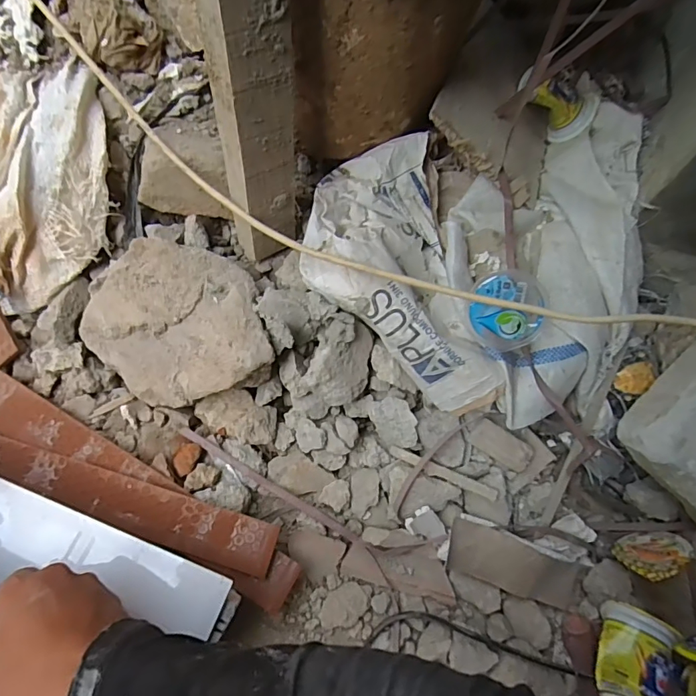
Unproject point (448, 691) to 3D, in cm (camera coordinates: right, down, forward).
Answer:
(5.6, 19.3, 25.7)

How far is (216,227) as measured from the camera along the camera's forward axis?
0.548 meters

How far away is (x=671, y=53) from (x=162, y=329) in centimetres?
65.9

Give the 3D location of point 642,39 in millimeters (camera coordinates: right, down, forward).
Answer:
(383, -401, 596)

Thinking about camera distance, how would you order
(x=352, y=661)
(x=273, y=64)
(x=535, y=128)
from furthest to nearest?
1. (x=535, y=128)
2. (x=273, y=64)
3. (x=352, y=661)

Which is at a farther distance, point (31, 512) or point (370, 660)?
point (31, 512)

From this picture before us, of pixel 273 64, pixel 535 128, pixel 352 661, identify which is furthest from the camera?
pixel 535 128

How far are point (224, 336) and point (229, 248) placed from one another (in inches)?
5.33

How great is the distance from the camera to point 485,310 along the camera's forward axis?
41.2 centimetres

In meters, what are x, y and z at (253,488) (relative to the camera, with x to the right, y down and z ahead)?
(-0.106, 0.157, 0.511)

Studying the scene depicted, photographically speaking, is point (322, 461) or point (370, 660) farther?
point (322, 461)

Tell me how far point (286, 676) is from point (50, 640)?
0.143m

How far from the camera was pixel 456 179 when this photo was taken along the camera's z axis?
532 millimetres

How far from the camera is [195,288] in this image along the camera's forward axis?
0.469 m

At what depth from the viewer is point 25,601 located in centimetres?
29.8

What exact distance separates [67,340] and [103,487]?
0.559ft

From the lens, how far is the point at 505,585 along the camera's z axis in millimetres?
500

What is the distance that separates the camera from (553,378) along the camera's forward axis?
498mm

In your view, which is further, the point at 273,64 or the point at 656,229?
the point at 656,229

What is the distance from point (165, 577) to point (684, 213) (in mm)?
618

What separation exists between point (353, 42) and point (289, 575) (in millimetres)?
493

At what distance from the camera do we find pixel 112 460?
0.485 m

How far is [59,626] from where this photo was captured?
0.283 metres
